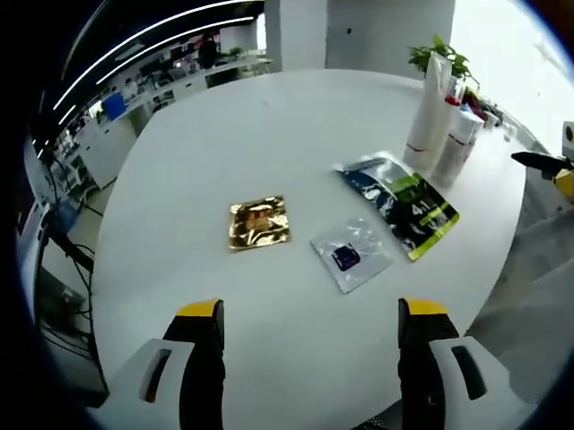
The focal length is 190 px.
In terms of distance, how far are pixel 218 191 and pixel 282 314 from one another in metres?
0.17

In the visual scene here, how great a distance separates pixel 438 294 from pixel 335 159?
220 mm

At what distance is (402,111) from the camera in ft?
1.42

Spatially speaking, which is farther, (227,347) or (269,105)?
(269,105)

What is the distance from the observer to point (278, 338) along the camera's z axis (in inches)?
5.18

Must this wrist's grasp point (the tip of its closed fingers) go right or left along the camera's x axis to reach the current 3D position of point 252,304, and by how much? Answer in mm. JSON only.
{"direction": "left", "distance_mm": 43}

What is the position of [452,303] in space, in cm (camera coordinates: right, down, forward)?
(15.1, 8.5, 13.7)

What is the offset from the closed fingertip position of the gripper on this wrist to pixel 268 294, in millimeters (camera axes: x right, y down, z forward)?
(-29, 14, 30)

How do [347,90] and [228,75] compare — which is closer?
[347,90]

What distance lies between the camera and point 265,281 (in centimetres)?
16.1

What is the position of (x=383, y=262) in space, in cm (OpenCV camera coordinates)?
(7.6, 4.1, 17.0)

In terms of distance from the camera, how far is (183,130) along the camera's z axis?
0.37 m

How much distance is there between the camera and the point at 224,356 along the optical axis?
118 millimetres

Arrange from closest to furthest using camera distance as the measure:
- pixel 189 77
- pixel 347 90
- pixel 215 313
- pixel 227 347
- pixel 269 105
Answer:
pixel 215 313
pixel 227 347
pixel 269 105
pixel 347 90
pixel 189 77

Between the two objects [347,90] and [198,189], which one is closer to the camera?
[198,189]

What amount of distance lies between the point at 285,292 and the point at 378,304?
82mm

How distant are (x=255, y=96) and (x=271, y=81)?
0.23m

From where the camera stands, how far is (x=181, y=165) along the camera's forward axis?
10.81 inches

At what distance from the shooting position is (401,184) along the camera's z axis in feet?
0.76

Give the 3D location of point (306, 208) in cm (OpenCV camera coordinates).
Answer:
(0.1, -1.4, 21.1)

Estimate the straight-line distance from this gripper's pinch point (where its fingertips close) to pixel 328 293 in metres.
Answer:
0.04

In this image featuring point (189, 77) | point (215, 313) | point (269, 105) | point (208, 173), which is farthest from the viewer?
point (189, 77)

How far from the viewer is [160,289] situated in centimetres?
14.8

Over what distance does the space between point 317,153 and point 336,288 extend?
0.654 feet

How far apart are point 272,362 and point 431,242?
0.20 m

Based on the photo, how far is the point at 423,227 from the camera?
0.19 meters

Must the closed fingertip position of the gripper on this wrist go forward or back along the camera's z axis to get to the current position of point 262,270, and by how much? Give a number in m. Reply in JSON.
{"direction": "forward", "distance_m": 0.043}
